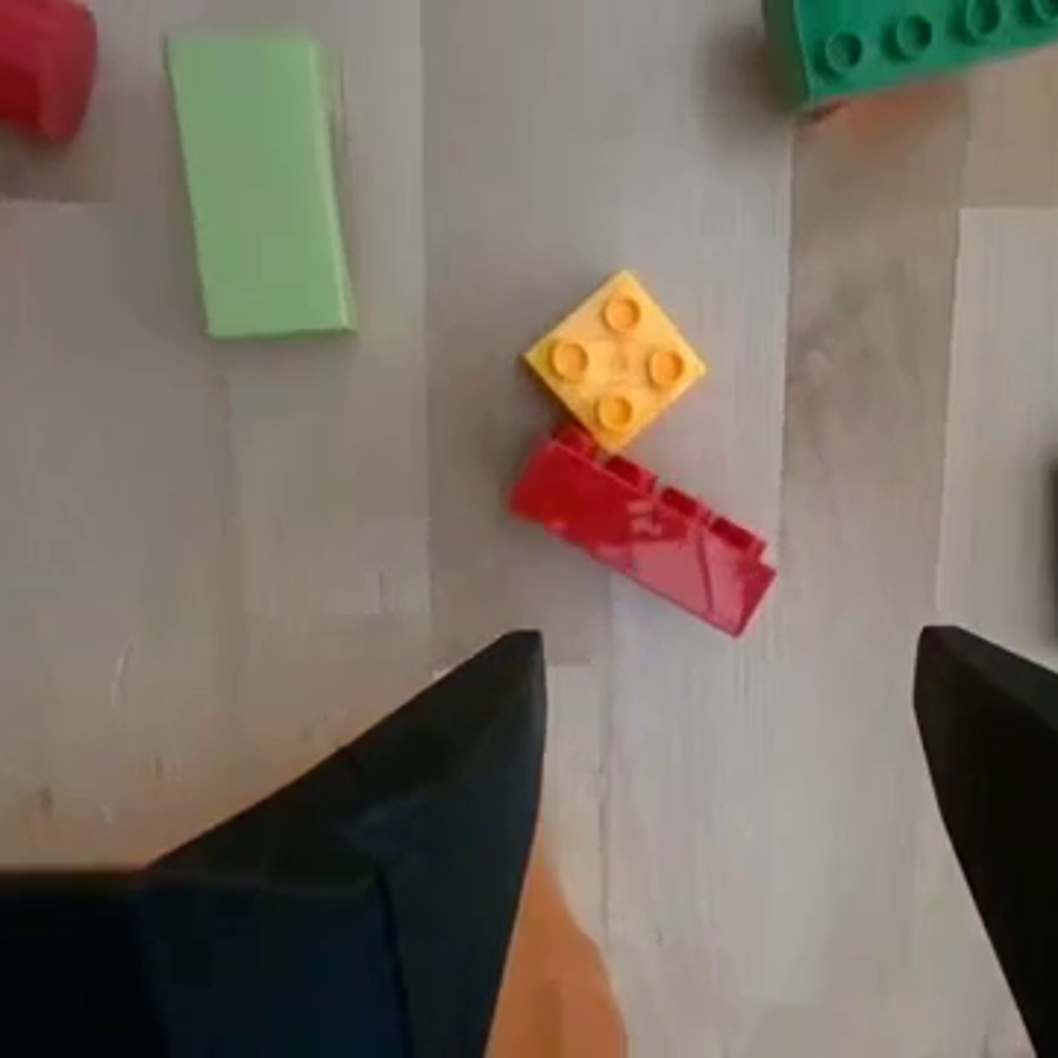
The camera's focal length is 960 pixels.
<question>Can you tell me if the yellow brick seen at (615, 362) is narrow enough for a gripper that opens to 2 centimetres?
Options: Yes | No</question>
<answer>No</answer>
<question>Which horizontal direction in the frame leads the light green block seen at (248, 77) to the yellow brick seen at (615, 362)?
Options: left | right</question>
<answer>right</answer>
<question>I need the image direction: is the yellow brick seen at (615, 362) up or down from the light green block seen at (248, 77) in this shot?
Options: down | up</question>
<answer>down</answer>
